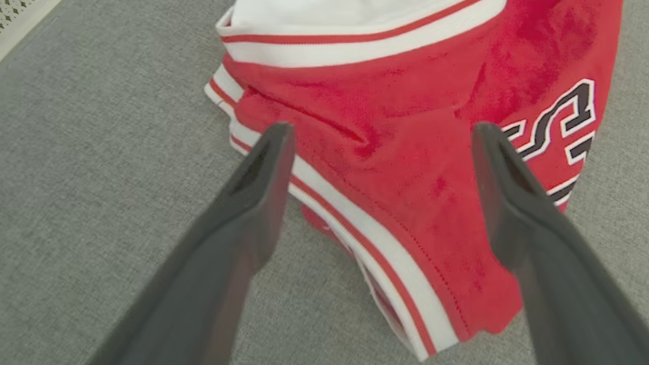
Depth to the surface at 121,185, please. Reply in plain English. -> 21.3 cm or so.
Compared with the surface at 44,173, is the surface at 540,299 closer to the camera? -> yep
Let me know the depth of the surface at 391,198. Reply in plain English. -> It's about 17.0 cm away.
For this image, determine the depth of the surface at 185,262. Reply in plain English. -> Its depth is about 7.3 cm.
